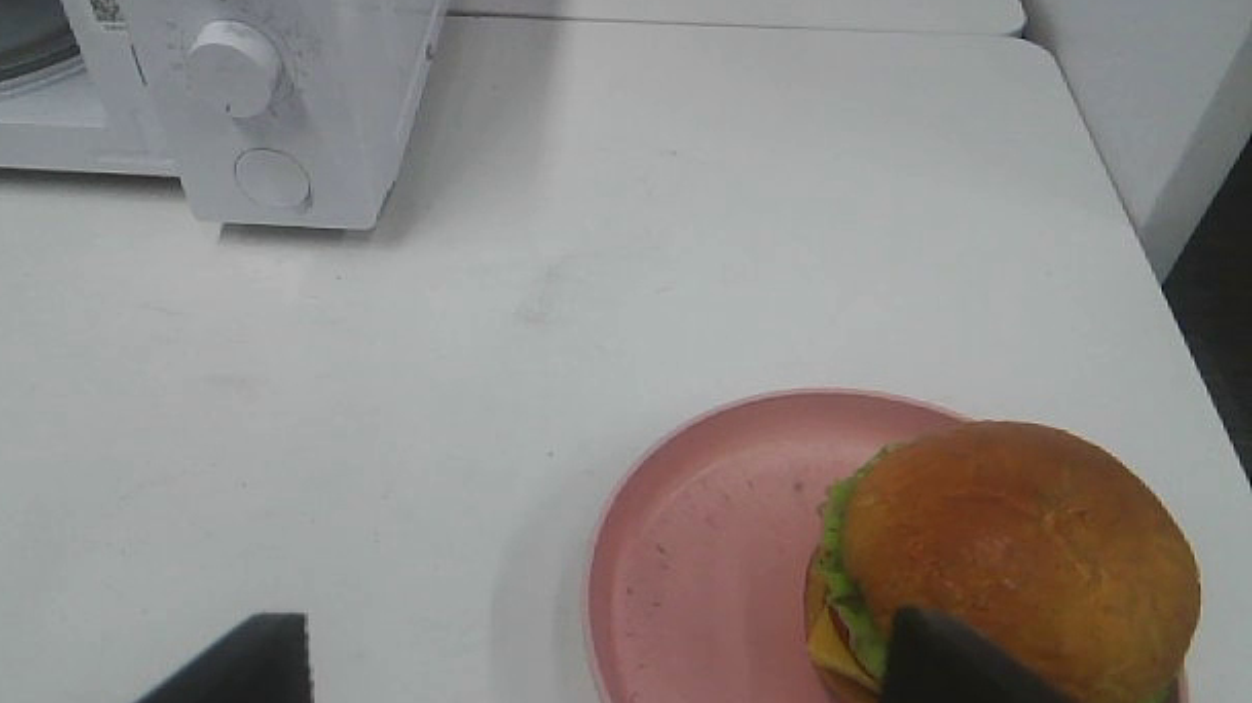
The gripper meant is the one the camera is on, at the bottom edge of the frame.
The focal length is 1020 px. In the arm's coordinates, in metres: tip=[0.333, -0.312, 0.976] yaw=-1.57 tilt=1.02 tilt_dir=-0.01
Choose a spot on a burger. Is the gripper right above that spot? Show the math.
Burger: pixel (1018, 556)
Spot straight below the gripper: below the image
Error right in the image ≈ 0.129 m
Error up in the image ≈ 0.099 m
Image right, in the arm's axes = (cos(yaw), sin(yaw)) = (cos(-1.57), sin(-1.57)) = (0.001, -1.000)
Image up, in the arm's axes = (-sin(yaw), cos(yaw)) = (1.000, 0.001)
Move = error right * image right + error up * image up = 0.129 * (0.001, -1.000) + 0.099 * (1.000, 0.001) = (0.099, -0.129) m
Goal = tip + move = (0.333, -0.312) + (0.099, -0.129) = (0.432, -0.441) m
Length of the move = sqrt(0.099^2 + (-0.129)^2) = 0.163 m
Lined up (within 0.02 m)? 0.163 >= 0.02, so no
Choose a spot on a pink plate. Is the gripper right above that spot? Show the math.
Pink plate: pixel (697, 605)
Spot straight below the gripper: below the image
Error right in the image ≈ 0.051 m
Error up in the image ≈ 0.134 m
Image right, in the arm's axes = (cos(yaw), sin(yaw)) = (cos(-1.57), sin(-1.57)) = (0.001, -1.000)
Image up, in the arm's axes = (-sin(yaw), cos(yaw)) = (1.000, 0.001)
Move = error right * image right + error up * image up = 0.051 * (0.001, -1.000) + 0.134 * (1.000, 0.001) = (0.134, -0.051) m
Goal = tip + move = (0.333, -0.312) + (0.134, -0.051) = (0.467, -0.363) m
Length of the move = sqrt(0.134^2 + (-0.051)^2) = 0.143 m
Lined up (within 0.02 m)? 0.143 >= 0.02, so no
